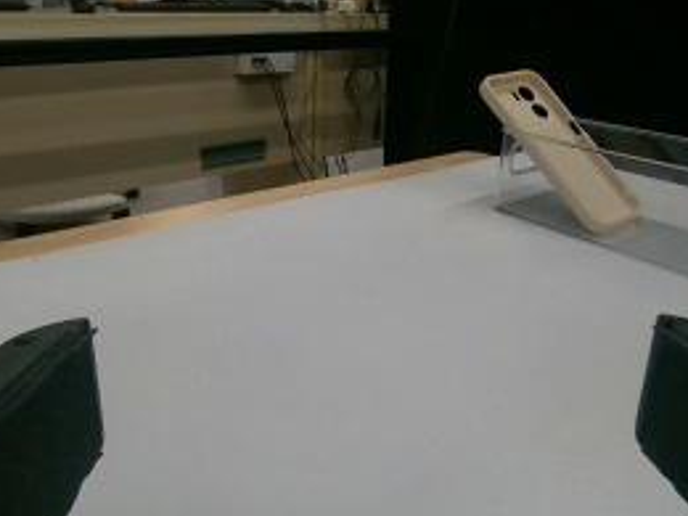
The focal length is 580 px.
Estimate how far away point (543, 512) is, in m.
0.215
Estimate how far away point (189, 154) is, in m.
1.579
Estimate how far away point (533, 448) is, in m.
0.246
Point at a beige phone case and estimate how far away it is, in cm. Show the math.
Pixel: (557, 152)
Edge pixels: (497, 74), (624, 227)
Apparent size = √((624 − 497)² + (227 − 74)²) = 199 px
Physical size ≈ 17.5 cm
Depth = focal length × physical size ÷ apparent size = 580 × 17.5 ÷ 199 = 51.0 cm
